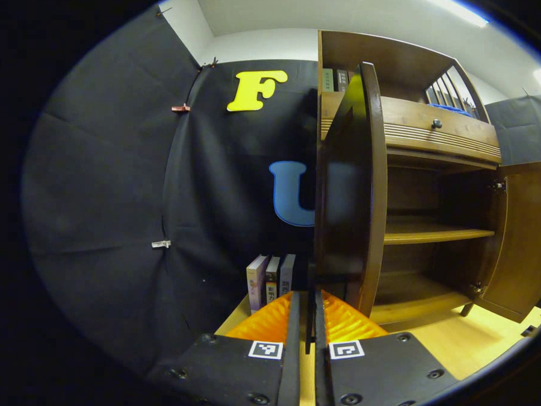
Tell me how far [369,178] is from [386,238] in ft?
1.117

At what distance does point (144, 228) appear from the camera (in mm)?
690

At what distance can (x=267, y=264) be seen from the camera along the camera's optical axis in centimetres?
60.8

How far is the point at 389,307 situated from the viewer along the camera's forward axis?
451 millimetres

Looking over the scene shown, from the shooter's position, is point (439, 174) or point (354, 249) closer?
point (354, 249)

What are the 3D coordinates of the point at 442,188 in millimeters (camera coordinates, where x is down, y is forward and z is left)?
(-70, 592, -739)

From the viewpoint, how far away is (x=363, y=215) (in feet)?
0.367

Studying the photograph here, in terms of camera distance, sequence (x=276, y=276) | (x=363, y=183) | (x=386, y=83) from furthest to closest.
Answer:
(x=386, y=83) → (x=276, y=276) → (x=363, y=183)

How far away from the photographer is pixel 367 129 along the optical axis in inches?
4.08

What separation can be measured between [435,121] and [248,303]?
926mm

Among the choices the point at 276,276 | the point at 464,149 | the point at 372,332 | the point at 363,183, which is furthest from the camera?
the point at 276,276

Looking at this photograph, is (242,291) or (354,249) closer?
(354,249)

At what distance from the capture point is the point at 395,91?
2.144 ft

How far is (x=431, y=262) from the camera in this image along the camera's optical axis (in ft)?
2.047

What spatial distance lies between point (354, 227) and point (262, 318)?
0.313ft

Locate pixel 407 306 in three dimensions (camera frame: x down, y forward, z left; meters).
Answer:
(0.398, 0.424, -0.425)

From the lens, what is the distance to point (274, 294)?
53.8cm

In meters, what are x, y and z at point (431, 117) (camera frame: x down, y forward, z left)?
(-0.242, 0.301, -0.381)

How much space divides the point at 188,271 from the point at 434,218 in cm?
120.2

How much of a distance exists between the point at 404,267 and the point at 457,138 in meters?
0.667

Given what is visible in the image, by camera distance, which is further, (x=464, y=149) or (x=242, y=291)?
(x=242, y=291)

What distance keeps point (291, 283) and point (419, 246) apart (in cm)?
60.8

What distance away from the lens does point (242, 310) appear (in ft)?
2.049
